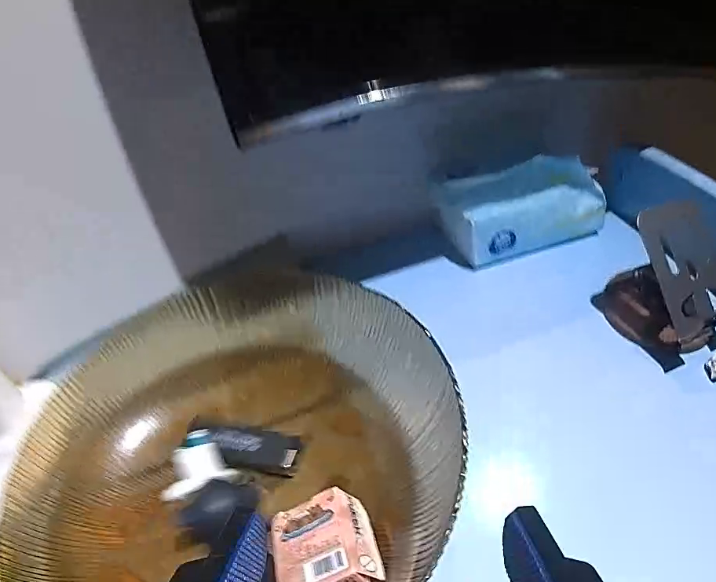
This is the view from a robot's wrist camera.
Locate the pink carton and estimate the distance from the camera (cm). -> (x=324, y=554), 20 cm
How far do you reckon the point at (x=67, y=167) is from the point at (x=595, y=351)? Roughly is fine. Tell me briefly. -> Somewhere around 43 cm.
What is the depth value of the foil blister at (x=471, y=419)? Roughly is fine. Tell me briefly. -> This photo doesn't show any foil blister.
